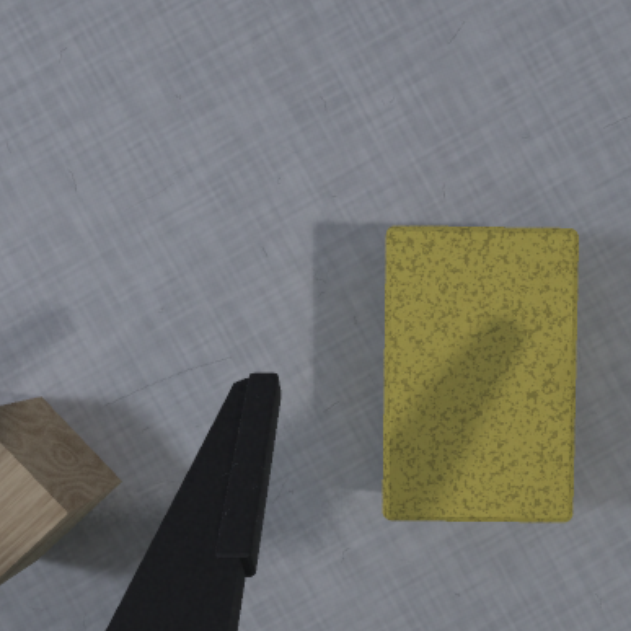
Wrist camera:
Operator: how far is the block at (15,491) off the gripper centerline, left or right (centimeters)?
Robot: left by 14.2 centimeters
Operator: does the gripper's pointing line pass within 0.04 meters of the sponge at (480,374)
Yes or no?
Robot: no
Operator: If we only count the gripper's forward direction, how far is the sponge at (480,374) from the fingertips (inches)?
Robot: 2.0 inches
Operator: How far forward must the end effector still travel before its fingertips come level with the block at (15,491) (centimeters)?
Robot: 2.5 centimeters
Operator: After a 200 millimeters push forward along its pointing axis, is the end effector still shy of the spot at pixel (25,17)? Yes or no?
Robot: no
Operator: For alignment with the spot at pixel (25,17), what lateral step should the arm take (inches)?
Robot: left by 6.2 inches
